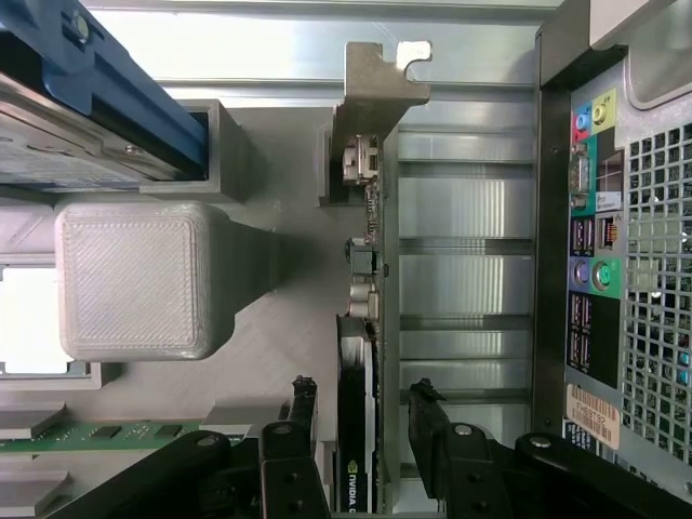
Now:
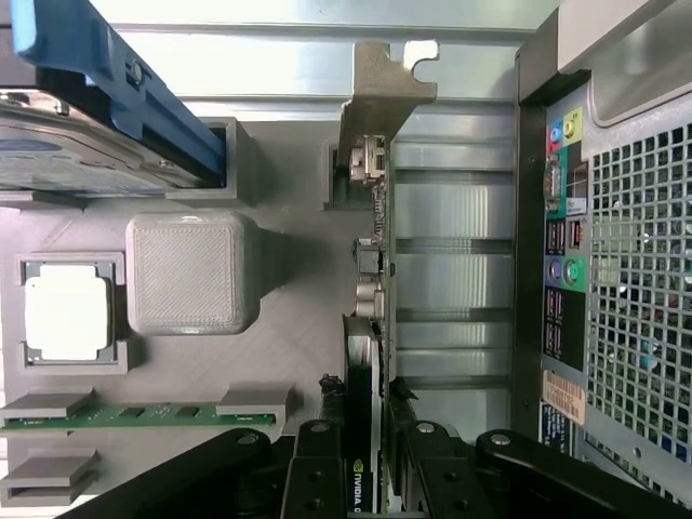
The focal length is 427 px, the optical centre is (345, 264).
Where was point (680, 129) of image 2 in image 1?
out of view
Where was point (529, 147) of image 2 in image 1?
[550, 136]
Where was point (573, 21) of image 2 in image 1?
out of view
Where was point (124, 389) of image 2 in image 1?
[99, 406]
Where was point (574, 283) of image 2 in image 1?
[605, 288]
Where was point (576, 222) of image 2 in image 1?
[608, 219]
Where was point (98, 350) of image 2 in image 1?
[69, 363]
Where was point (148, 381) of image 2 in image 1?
[125, 396]
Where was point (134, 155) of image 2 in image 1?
[90, 137]
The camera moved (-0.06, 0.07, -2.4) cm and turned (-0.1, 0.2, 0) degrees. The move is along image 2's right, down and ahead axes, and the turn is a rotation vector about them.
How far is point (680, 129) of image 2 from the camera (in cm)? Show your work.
Same point in image 1: out of view, so can't triangulate
Depth ≈ 13.9 cm
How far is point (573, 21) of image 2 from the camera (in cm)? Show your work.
Same point in image 1: out of view, so can't triangulate
Depth ≈ 17.6 cm
